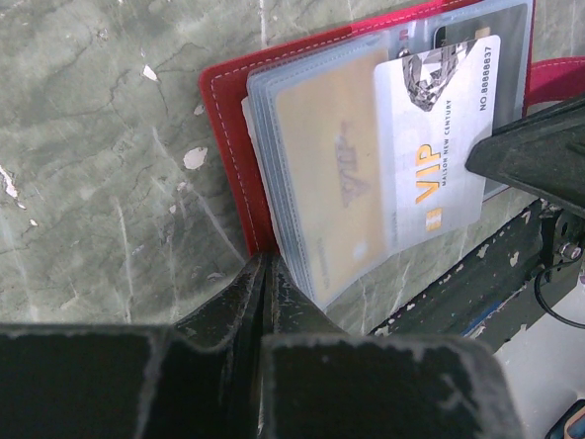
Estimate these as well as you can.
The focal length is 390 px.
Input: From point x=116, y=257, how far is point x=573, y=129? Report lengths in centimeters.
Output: About 17.2 cm.
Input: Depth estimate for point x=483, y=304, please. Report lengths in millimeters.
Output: That's 263 mm.
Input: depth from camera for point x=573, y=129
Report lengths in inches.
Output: Roughly 5.8 in from the viewpoint.
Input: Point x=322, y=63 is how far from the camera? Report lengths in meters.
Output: Close to 0.122 m.
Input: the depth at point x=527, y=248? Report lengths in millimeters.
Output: Roughly 266 mm from the viewpoint.
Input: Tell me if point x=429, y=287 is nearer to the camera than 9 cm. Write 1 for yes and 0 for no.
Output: 0
